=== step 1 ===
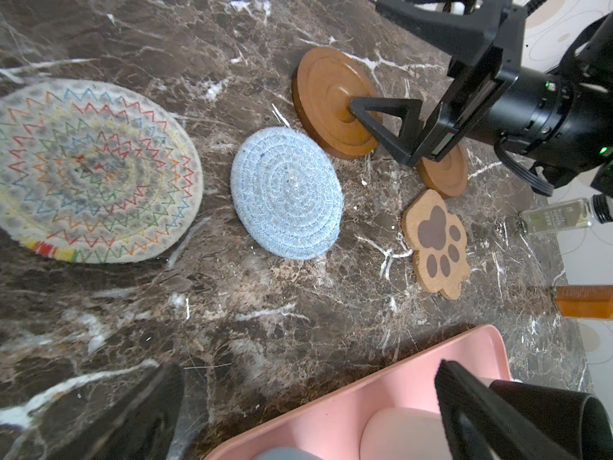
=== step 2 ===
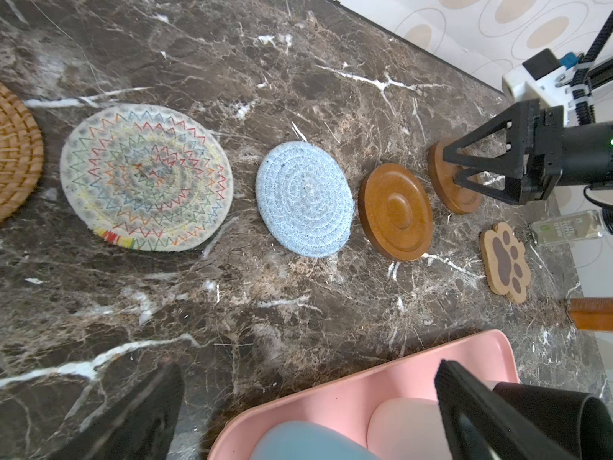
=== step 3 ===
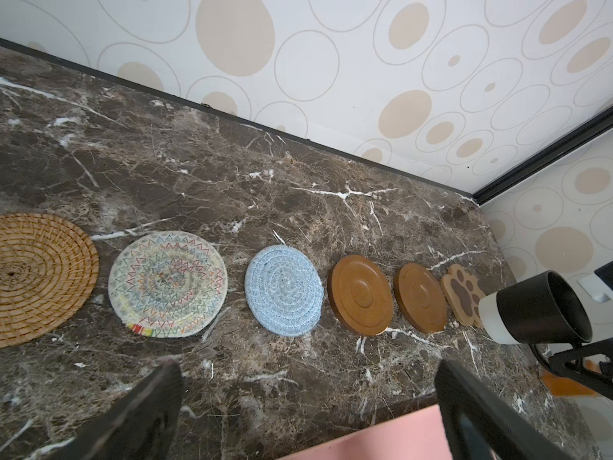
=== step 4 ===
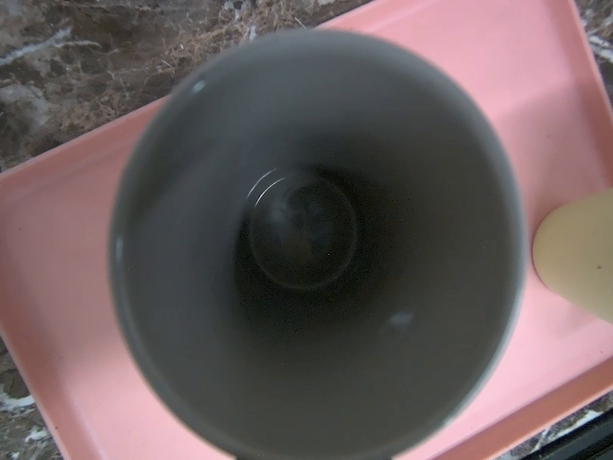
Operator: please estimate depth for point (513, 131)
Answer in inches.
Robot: 6.6
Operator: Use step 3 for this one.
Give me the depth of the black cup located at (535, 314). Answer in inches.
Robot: 13.2
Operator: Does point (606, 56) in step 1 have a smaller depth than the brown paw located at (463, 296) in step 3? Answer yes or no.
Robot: yes
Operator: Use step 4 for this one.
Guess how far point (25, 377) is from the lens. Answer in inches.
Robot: 5.7
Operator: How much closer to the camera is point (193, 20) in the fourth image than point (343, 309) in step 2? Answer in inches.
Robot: 3.4
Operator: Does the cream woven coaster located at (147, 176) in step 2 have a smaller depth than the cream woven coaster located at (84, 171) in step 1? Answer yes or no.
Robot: no
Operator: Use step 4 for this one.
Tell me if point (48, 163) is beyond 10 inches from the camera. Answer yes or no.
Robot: no
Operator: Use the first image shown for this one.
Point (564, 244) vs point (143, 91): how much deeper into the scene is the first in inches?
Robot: 15.8
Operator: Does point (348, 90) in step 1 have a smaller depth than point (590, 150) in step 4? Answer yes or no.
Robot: no
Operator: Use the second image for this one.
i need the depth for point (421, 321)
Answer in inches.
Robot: 11.4
